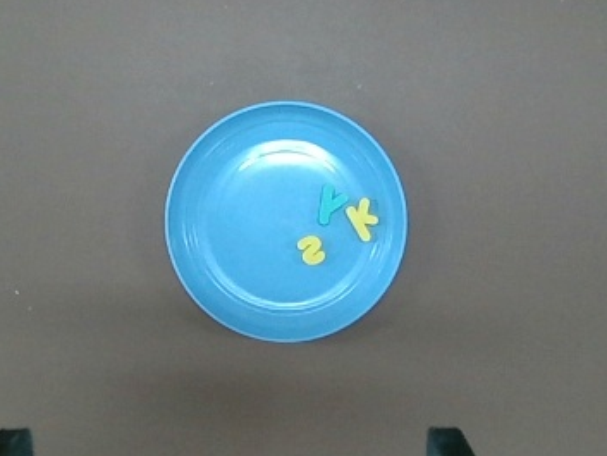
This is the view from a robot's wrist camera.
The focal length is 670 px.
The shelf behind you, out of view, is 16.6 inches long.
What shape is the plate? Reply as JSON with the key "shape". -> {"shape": "round"}
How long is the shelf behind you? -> 16.6 inches
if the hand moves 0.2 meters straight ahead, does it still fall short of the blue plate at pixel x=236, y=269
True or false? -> true
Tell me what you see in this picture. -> I see a round blue plate on a plain grey-brown surface, with two yellow pieces and one teal piece shaped like letters lying on it, and two dark tips at the bottom edge that are probably my gripper.
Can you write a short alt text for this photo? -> A blue plate holding three small colourful letter-like pieces on a grey-brown surface.
